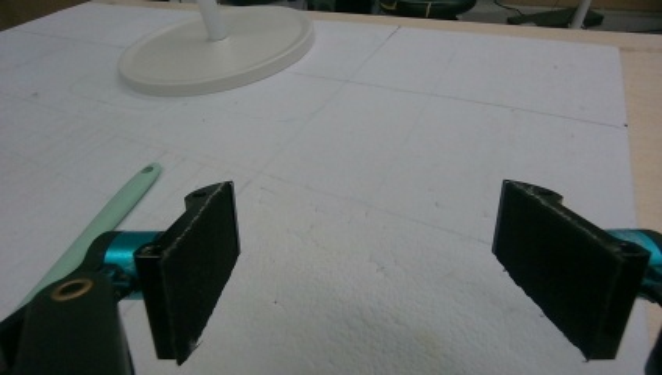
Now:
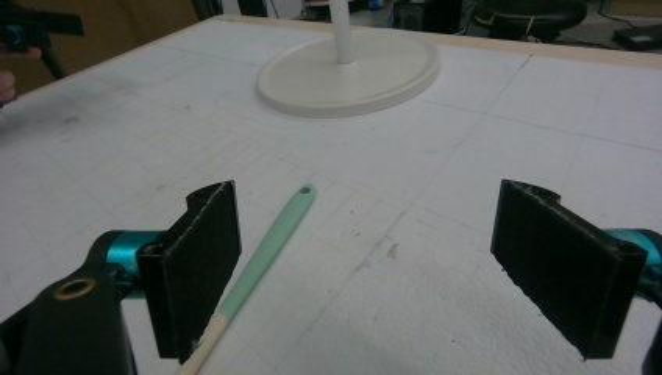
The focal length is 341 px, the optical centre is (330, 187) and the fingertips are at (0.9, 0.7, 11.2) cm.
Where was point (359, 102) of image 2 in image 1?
[222, 77]
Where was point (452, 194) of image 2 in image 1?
[301, 159]
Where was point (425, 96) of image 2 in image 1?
[294, 68]
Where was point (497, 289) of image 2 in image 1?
[327, 245]
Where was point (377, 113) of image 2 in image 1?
[243, 88]
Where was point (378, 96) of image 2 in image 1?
[243, 70]
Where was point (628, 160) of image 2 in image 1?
[466, 114]
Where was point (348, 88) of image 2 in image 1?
[215, 64]
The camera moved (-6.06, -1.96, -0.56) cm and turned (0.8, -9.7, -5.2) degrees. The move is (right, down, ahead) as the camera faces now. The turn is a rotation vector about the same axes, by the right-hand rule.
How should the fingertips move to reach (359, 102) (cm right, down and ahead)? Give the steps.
Same point in image 1: (222, 77)
Lens distortion: small
Without the rotation = (222, 77) rotated by (-0.8, 9.7, 5.2) degrees = (293, 80)
Shift in x = 293 - 359 = -66 px
Pixels from centre = 293 - 330 = -37 px
Depth = (focal length · move right - pixels from centre · move ahead) / shift = (341 · (-6.06) - (-37) · (-0.56)) / (-66) = (-2066.46 - 20.72) / (-66) = -2087.18 / (-66) = 31.6 cm
Right of the camera = (x - centre x) · depth / focal length = (359 - 330) · 31.6 / 341 = 2.7 cm
Down from the camera = (y - centre y) · depth / focal length = (102 - 187) · 31.6 / 341 = -7.9 cm
From the fingertips = (right, down, depth) - fingertips = (2.7, -7.9, 31.6) - (0.9, 0.7, 11.2) = (1.8, -8.6, 20.4) cm
Would closing now pinch that exact spot? no
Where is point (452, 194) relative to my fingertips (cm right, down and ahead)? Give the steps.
Same point in image 1: (301, 159)
Lens distortion: small
Without the rotation = (301, 159) rotated by (-0.8, 9.7, 5.2) degrees = (361, 164)
Shift in x = 361 - 452 = -91 px
Pixels from centre = 361 - 330 = 31 px
Depth = (focal length · move right - pixels from centre · move ahead) / shift = (341 · (-6.06) - 31 · (-0.56)) / (-91) = (-2066.46 - (-17.36)) / (-91) = -2049.1 / (-91) = 22.5 cm
Right of the camera = (x - centre x) · depth / focal length = (452 - 330) · 22.5 / 341 = 8.0 cm
Down from the camera = (y - centre y) · depth / focal length = (194 - 187) · 22.5 / 341 = 0.5 cm
From the fingertips = (right, down, depth) - fingertips = (8.0, 0.5, 22.5) - (0.9, 0.7, 11.2) = (7.1, -0.2, 11.3) cm
Would closing now pinch that exact spot? no
